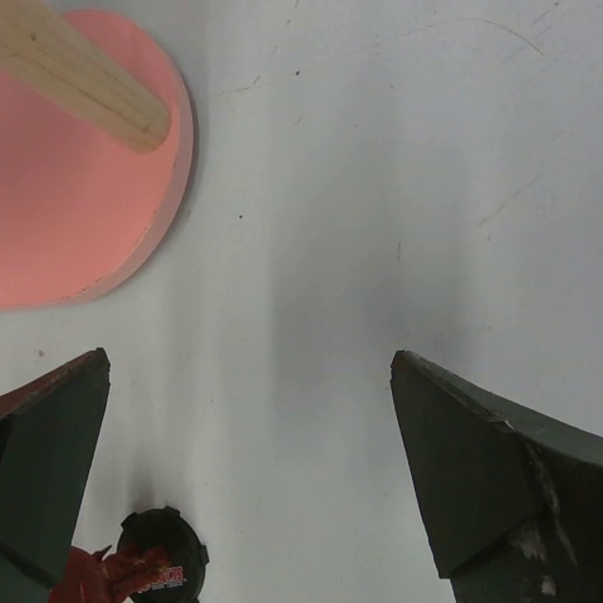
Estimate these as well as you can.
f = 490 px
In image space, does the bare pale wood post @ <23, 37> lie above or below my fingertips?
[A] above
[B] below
A
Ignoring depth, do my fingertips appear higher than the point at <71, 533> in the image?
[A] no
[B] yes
B
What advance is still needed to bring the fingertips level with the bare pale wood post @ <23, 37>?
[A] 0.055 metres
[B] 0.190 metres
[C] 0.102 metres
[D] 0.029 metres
C
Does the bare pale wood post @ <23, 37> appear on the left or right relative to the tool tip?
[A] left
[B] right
A
